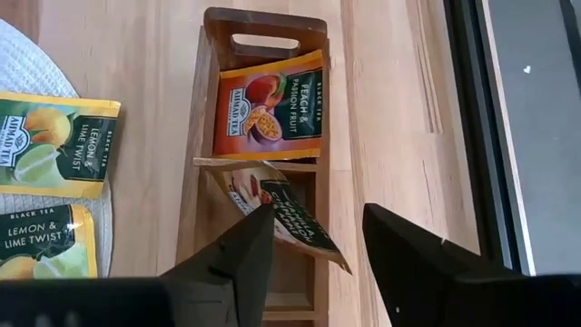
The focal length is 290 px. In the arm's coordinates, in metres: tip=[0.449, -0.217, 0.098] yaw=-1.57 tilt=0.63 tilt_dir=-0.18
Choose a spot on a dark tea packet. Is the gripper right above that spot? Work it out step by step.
Dark tea packet: at (290, 211)
Going straight down, the gripper lands at: (309, 220)
Gap right in the picture ≈ -0.009 m
Gap up in the picture ≈ 0.004 m
Picture right, in the arm's axes = (cos(yaw), sin(yaw)) = (cos(-1.57), sin(-1.57)) = (0.001, -1.000)
Picture up, in the arm's axes = (-sin(yaw), cos(yaw)) = (1.000, 0.001)
Move = gap right × picture right + gap up × picture up = -0.009 × (0.001, -1.000) + 0.004 × (1.000, 0.001) = (0.004, 0.009) m
Goal = tip + move = (0.449, -0.217) + (0.004, 0.009) = (0.453, -0.208) m
Distance to move = √(0.004² + 0.009²) = 0.010 m
Lined up (within 0.02 m)? 0.010 < 0.02, so yes
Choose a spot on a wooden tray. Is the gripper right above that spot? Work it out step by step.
Wooden tray: at (201, 173)
Going straight down, the gripper lands at: (309, 220)
Gap right in the picture ≈ -0.055 m
Gap up in the picture ≈ 0.027 m
Picture right, in the arm's axes = (cos(yaw), sin(yaw)) = (cos(-1.57), sin(-1.57)) = (0.001, -1.000)
Picture up, in the arm's axes = (-sin(yaw), cos(yaw)) = (1.000, 0.001)
Move = gap right × picture right + gap up × picture up = -0.055 × (0.001, -1.000) + 0.027 × (1.000, 0.001) = (0.027, 0.055) m
Goal = tip + move = (0.449, -0.217) + (0.027, 0.055) = (0.476, -0.162) m
Distance to move = √(0.027² + 0.055²) = 0.061 m
Lined up (within 0.02 m)? 0.061 ≥ 0.02, so no
